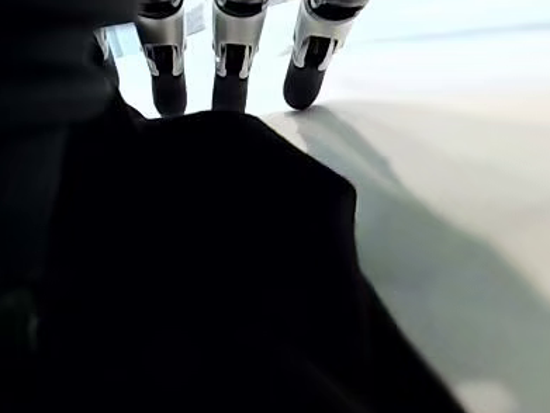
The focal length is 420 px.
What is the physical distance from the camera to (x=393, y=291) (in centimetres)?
8.4

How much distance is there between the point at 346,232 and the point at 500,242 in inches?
1.12

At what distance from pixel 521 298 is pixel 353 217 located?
1.37 inches

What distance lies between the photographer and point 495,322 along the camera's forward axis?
77mm

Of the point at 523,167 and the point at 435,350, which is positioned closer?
the point at 435,350

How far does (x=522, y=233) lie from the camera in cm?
9.2

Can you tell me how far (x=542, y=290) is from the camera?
0.262ft

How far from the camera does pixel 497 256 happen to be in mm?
88

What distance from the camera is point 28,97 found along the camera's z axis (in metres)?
0.049

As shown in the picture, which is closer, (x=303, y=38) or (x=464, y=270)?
(x=464, y=270)

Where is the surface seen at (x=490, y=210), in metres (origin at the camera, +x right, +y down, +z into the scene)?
(0.045, 0.001, 0.100)

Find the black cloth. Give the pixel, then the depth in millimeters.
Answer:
(189,329), 69 millimeters

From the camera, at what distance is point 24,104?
0.049 m

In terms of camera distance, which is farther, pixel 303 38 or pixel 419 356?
pixel 303 38

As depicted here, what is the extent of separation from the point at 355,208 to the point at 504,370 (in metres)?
0.045

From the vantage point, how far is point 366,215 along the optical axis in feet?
0.352

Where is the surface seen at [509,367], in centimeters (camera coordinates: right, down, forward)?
(3.5, 2.4, 7.0)

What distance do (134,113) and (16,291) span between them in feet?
0.289
